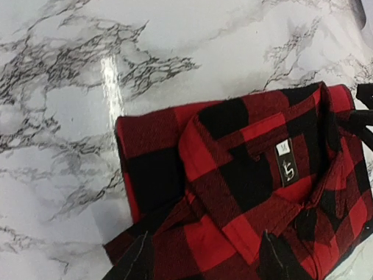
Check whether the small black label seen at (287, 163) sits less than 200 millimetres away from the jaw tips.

yes

